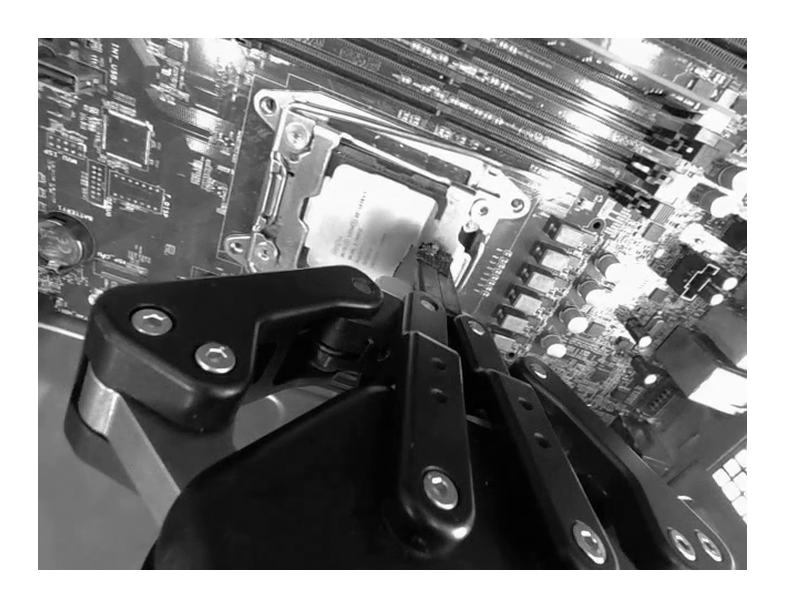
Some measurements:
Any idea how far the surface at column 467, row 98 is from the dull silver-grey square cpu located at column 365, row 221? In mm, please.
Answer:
Around 53 mm
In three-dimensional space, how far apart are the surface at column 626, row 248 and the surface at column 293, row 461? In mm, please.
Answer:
Around 154 mm
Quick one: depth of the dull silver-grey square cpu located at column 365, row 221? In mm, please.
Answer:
Around 158 mm
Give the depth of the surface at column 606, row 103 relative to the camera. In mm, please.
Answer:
Around 141 mm
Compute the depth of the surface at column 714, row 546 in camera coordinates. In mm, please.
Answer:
Around 82 mm
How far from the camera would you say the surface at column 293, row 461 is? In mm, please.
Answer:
Around 65 mm
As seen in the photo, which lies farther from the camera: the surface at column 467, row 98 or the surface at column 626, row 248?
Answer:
The surface at column 626, row 248
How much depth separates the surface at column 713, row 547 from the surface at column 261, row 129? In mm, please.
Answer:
Around 69 mm
